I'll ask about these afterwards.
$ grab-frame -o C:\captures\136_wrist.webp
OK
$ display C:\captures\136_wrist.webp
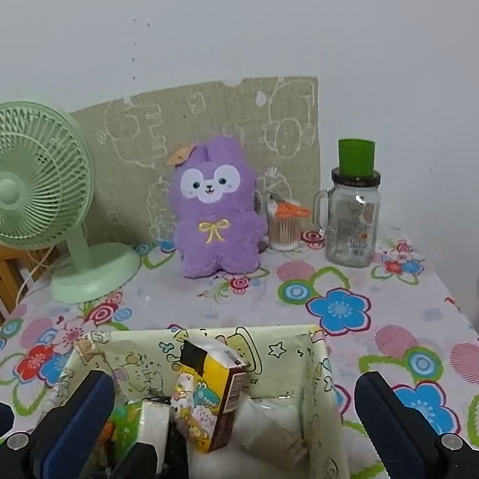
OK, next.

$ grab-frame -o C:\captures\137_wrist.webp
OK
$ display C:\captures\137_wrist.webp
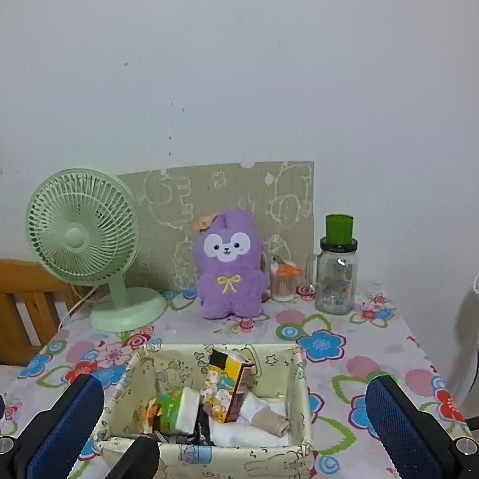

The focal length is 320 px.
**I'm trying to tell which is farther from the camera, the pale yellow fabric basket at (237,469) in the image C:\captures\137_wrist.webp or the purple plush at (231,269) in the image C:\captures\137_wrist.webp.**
purple plush

